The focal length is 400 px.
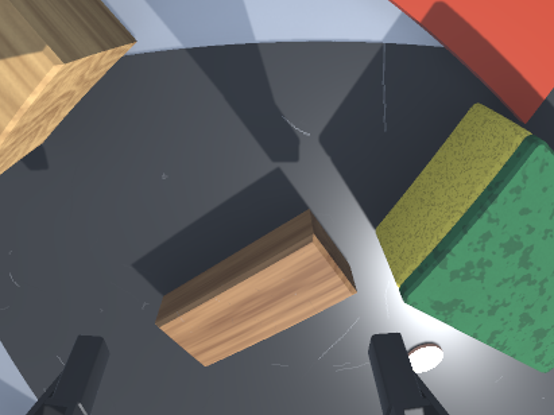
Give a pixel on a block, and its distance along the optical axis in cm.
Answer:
(258,291), 13.1 cm

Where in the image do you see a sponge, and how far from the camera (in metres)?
(507, 244), 0.099 metres

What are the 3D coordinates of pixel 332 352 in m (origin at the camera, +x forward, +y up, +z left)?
(0.173, -0.065, -0.025)

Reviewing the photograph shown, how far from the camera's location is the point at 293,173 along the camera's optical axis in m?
0.13

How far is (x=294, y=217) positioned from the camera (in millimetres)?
140

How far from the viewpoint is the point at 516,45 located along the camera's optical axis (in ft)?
0.35

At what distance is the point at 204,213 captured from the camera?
139 mm

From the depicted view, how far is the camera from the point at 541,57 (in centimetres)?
10.8

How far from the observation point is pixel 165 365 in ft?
0.58

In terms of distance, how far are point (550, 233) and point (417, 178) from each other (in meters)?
0.05

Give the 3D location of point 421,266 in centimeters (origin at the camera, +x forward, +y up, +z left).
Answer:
(10.7, -1.6, -4.0)

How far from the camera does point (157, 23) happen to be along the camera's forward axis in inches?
4.30

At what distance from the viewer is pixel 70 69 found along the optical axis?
0.246 feet

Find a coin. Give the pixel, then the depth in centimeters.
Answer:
(425, 357), 17.4 centimeters
